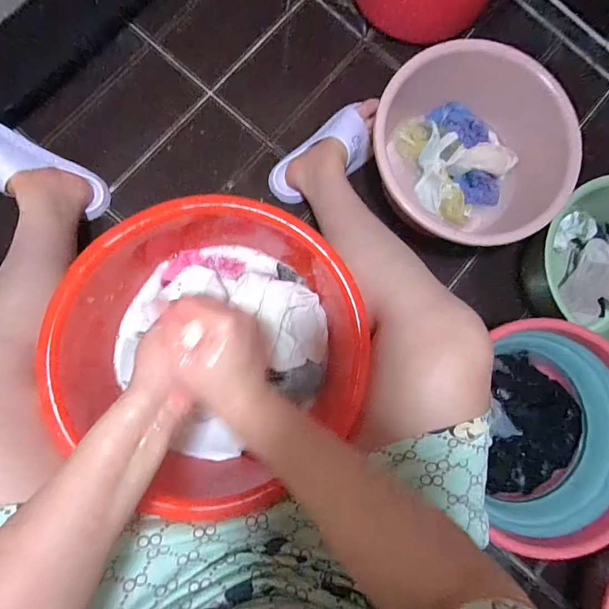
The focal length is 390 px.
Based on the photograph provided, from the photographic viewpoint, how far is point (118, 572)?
0.388m

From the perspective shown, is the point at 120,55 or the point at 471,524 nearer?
the point at 471,524

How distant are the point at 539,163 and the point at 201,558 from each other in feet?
2.645

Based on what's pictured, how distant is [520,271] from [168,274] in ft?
2.235

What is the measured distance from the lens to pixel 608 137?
916 millimetres

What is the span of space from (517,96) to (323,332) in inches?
22.86

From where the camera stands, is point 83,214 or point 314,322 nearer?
point 314,322

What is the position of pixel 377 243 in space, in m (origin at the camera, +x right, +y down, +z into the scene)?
(0.103, -0.087, 0.547)

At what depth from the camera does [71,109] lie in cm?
73.2

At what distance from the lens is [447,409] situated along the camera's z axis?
396mm

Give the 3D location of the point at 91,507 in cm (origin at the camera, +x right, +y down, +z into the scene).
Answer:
(-15.4, 14.7, 28.0)

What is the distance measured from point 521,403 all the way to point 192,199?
2.203 ft

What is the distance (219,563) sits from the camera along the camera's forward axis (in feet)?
1.355

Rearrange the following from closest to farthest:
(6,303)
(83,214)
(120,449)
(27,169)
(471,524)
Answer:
1. (120,449)
2. (471,524)
3. (6,303)
4. (27,169)
5. (83,214)

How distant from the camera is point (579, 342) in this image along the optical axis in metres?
0.665

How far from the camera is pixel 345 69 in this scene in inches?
30.95

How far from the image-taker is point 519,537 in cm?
66.8

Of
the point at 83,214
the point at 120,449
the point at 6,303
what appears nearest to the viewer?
the point at 120,449

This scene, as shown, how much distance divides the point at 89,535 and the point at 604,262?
893 millimetres

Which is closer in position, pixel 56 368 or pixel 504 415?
pixel 56 368

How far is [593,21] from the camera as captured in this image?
0.807 m

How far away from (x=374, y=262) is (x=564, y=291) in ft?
1.553

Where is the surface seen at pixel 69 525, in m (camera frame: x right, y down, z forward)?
(-0.164, 0.154, 0.270)
